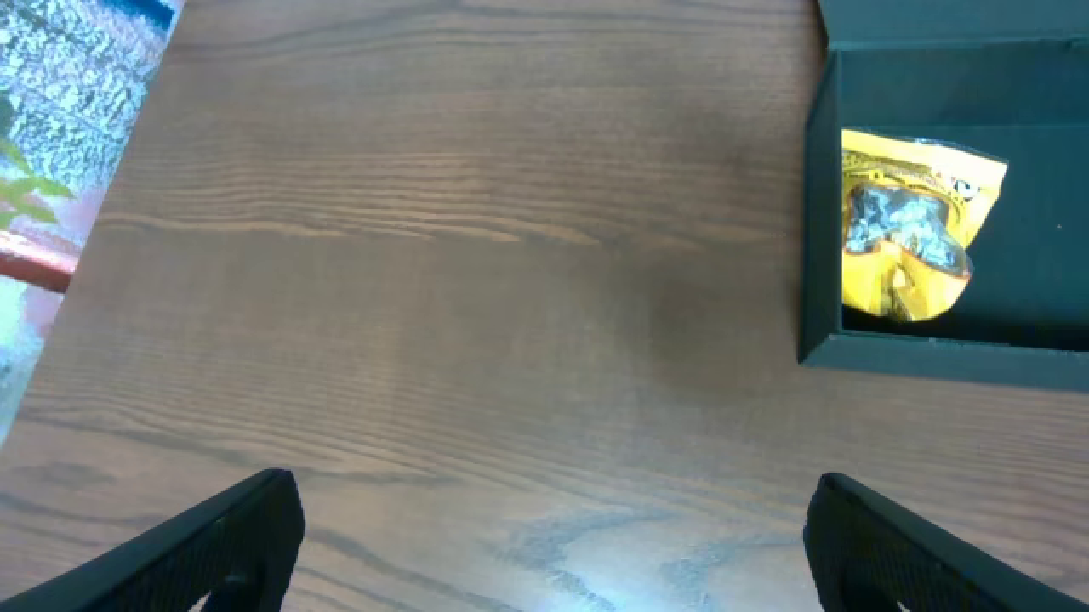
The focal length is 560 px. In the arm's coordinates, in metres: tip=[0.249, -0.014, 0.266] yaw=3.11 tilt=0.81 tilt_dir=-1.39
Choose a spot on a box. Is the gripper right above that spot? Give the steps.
Box: at (821, 240)
Going straight down, the gripper lands at: (637, 499)
Gap right in the image: about 0.119 m
Gap up in the image: about 0.150 m
Image right, in the arm's axes = (cos(yaw), sin(yaw)) = (cos(3.11), sin(3.11)) = (-1.000, 0.032)
Image up, in the arm's axes = (-sin(yaw), cos(yaw)) = (-0.032, -1.000)
Move = gap right * image right + gap up * image up = 0.119 * (-1.000, 0.032) + 0.150 * (-0.032, -1.000) = (-0.124, -0.146) m
New position = tip + move = (0.249, -0.014) + (-0.124, -0.146) = (0.125, -0.160) m
Length of the move = sqrt((-0.124)^2 + (-0.146)^2) = 0.192 m
Lined up (within 0.02 m)? 0.192 >= 0.02, so no
